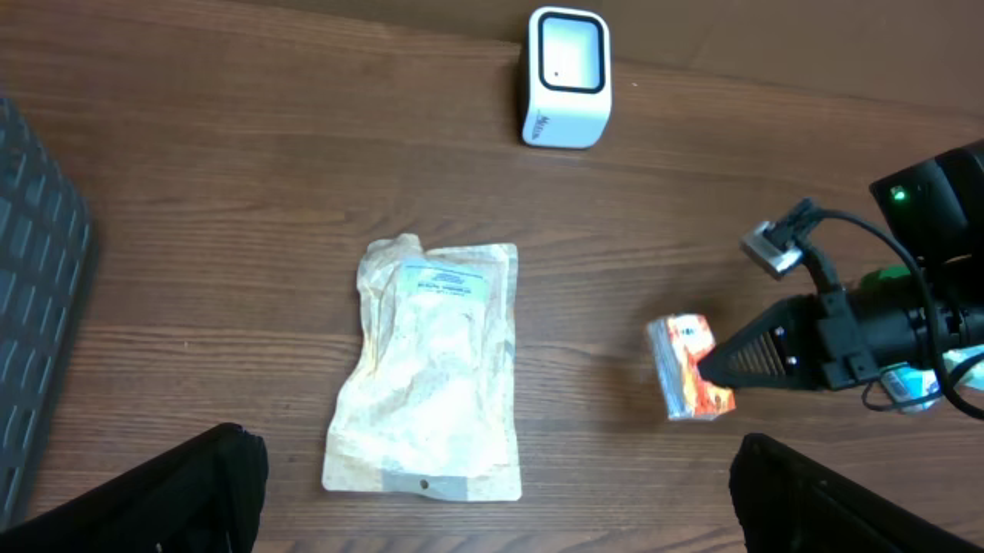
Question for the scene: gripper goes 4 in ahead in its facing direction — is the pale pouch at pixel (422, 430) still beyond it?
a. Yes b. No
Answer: a
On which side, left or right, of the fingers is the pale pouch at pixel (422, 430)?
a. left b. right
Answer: a
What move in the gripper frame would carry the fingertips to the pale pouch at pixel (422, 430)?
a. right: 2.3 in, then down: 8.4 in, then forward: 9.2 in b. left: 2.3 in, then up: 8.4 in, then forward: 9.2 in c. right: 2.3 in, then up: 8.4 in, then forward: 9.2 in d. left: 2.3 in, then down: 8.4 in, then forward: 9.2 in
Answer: d
